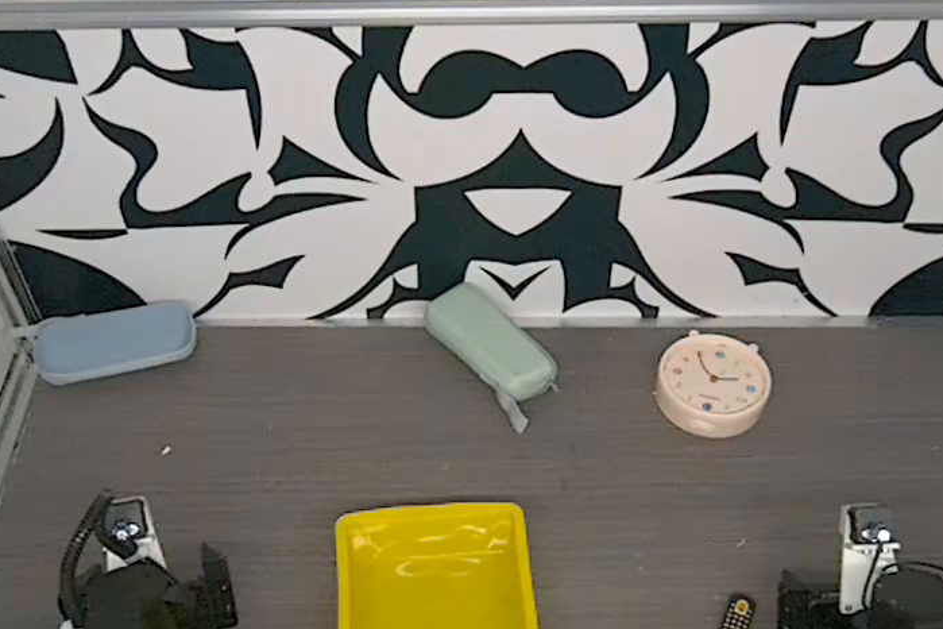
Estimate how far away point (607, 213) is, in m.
1.172
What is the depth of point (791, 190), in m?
1.147
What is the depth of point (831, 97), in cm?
105.7
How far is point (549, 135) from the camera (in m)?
1.091
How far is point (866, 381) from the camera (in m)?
1.219
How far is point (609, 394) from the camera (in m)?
1.171
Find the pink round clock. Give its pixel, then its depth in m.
(710, 386), 1.143 m
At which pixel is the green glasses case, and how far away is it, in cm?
(517, 371), 115.4 cm
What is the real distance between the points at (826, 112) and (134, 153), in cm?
73.5
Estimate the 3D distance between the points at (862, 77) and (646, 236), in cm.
28.1
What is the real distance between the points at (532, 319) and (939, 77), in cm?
50.2
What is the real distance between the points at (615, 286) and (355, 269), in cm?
31.6
